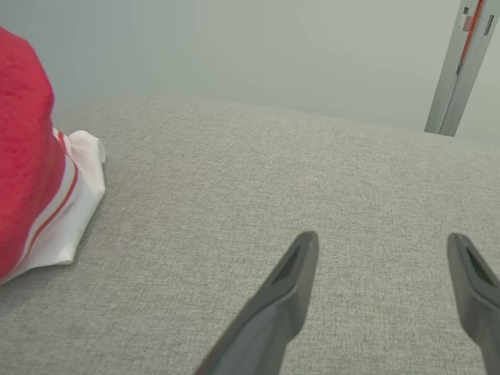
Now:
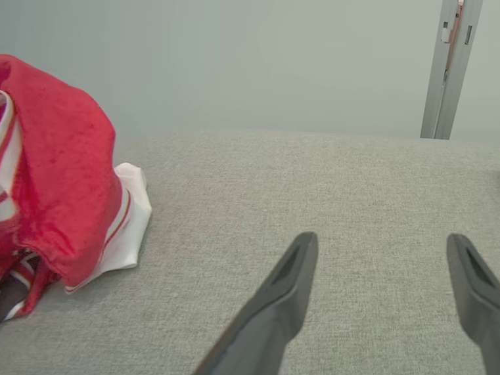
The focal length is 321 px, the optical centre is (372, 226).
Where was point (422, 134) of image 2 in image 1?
[427, 128]
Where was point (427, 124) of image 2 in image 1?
[433, 117]
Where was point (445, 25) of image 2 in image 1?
[465, 10]
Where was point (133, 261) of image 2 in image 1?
[69, 257]
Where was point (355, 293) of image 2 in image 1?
[335, 321]
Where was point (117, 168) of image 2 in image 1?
[71, 136]
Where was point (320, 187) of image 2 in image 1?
[308, 181]
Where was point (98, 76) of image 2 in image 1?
[81, 26]
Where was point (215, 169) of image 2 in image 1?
[190, 147]
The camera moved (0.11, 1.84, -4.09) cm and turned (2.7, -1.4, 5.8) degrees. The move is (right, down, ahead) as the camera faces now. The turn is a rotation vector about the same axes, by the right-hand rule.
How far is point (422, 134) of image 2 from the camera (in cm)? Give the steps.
Same point in image 1: (427, 128)
Lens distortion: small
Corrected for the turn = (427, 128) rotated by (-2.7, 1.4, -5.8) degrees = (425, 139)
Shift in y = 139 - 134 = 5 px, too small to triangulate
Estimated depth ≈ 78.4 cm
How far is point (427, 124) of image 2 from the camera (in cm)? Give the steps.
Same point in image 1: (433, 117)
Lens distortion: small
Corrected for the turn = (433, 117) rotated by (-2.7, 1.4, -5.8) degrees = (430, 127)
Shift in x = 430 - 427 = 3 px, too small to triangulate
Estimated depth ≈ 77.0 cm
